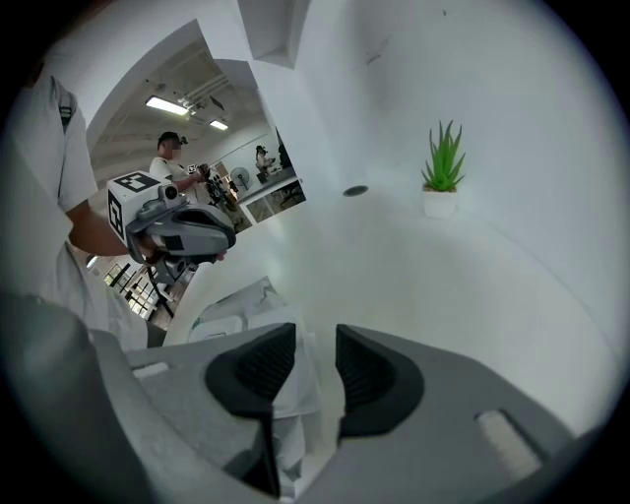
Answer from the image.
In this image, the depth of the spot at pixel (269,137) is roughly 171.4 inches.
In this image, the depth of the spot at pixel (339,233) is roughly 10.1 inches.
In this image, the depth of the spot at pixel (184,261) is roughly 7.0 inches.
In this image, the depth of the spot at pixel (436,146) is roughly 6.6 inches.
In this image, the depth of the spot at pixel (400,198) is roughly 10.7 inches.
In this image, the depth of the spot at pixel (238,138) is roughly 160.6 inches.
